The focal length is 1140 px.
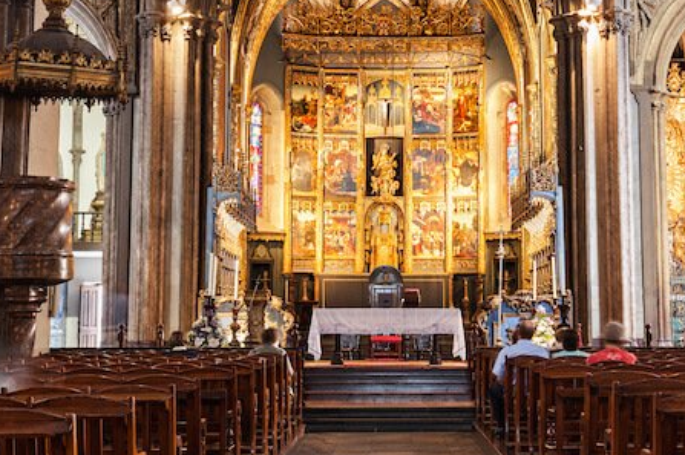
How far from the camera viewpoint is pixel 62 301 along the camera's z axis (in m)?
21.2

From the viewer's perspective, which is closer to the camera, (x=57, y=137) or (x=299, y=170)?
(x=57, y=137)

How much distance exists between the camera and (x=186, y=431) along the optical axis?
637 cm

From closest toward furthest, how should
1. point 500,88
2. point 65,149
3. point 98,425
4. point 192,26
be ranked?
point 98,425 < point 192,26 < point 65,149 < point 500,88

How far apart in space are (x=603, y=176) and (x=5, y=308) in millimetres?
10771

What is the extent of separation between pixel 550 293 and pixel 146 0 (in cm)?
802

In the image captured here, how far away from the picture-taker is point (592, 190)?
17.1 metres

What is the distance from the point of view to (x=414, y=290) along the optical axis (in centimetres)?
2652

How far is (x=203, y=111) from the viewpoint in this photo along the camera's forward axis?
18069 millimetres

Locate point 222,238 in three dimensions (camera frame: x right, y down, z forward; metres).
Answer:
(-2.01, 0.18, 19.30)

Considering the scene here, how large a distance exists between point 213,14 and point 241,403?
11041mm

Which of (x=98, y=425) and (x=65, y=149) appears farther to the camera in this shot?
(x=65, y=149)

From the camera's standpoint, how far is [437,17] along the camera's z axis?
91.1 feet

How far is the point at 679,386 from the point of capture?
4.67 metres

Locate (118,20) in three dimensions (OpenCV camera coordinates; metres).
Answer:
(-3.54, -3.27, 17.97)

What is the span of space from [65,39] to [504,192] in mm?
19297

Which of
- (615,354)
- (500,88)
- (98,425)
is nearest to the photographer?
(98,425)

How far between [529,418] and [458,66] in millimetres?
20432

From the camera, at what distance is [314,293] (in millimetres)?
27116

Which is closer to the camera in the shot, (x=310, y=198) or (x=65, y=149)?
(x=65, y=149)

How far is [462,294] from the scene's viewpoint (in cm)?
2699

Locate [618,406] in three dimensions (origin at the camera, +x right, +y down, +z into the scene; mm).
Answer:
(1215, 789, 5011)

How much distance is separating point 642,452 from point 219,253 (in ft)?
48.4
